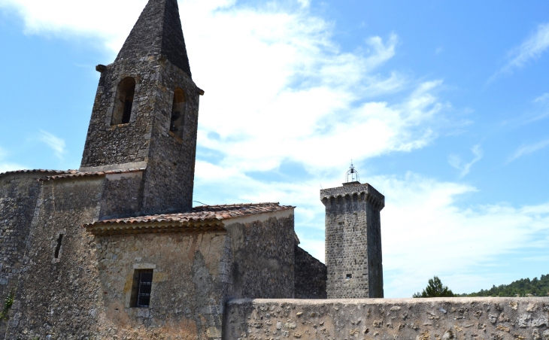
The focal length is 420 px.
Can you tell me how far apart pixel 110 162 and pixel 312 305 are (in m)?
6.82

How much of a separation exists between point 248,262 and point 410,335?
3671mm

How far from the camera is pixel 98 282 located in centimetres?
857

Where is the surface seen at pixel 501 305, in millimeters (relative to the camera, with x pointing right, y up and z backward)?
(2924, -1735, -5363)

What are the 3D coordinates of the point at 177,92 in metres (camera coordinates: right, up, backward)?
(-2.84, 2.29, -12.26)

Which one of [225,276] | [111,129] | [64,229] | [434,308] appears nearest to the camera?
[434,308]

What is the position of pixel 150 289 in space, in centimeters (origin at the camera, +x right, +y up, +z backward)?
(-246, -235, -823)

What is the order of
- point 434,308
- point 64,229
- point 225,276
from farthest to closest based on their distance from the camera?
point 64,229
point 225,276
point 434,308

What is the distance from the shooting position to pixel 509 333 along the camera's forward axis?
5.27 metres

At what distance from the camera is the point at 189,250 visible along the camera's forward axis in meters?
7.99

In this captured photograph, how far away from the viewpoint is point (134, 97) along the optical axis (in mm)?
11297

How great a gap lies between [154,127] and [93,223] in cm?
306

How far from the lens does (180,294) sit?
25.6 feet

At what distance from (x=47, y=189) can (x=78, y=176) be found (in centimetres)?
109

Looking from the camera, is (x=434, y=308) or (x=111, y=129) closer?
(x=434, y=308)

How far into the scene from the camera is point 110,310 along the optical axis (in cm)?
826

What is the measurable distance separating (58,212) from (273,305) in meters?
5.69

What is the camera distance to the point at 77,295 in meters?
8.65

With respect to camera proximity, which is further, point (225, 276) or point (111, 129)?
point (111, 129)

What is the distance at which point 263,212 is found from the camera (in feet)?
30.1

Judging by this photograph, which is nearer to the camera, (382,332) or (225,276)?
(382,332)

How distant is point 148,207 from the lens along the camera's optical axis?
33.4 feet

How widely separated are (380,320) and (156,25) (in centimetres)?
1056
